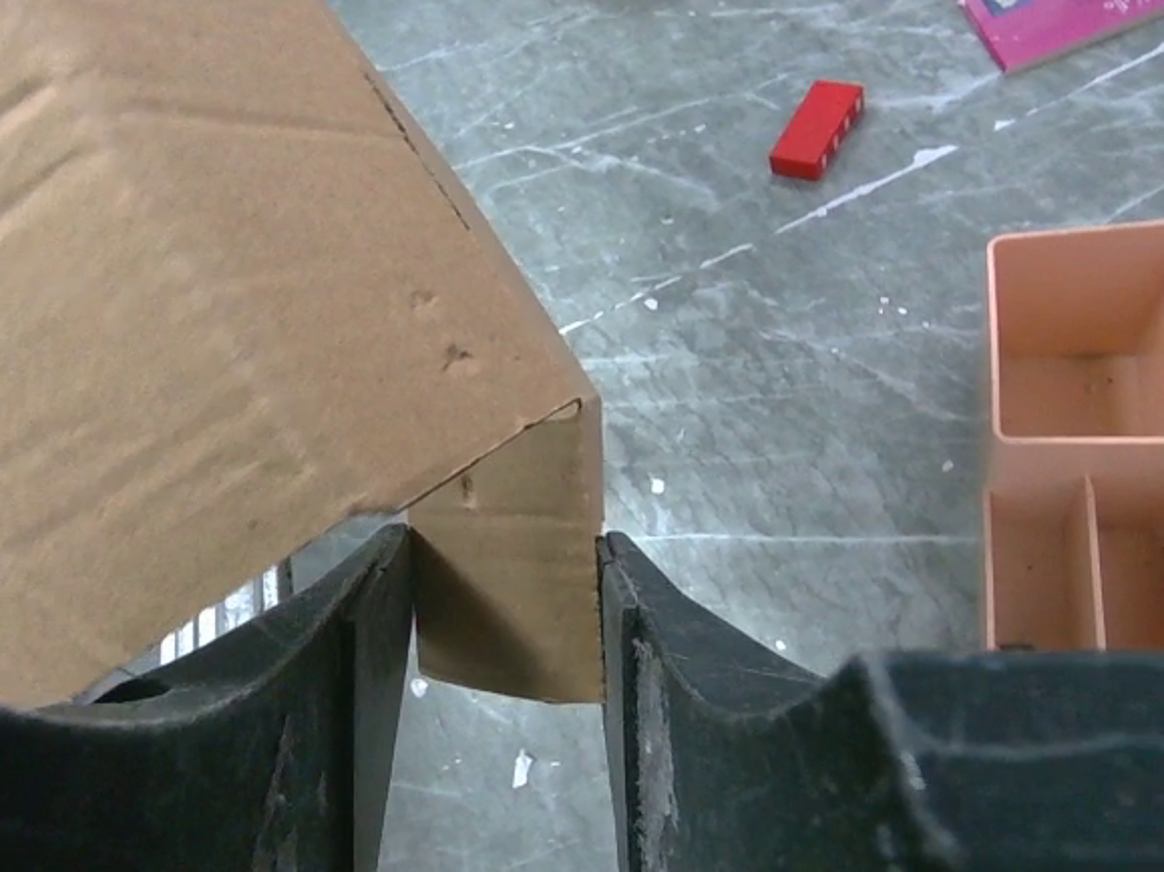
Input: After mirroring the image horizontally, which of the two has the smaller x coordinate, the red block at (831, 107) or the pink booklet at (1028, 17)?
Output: The pink booklet
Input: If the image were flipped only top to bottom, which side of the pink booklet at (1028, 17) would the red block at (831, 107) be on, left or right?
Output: Left
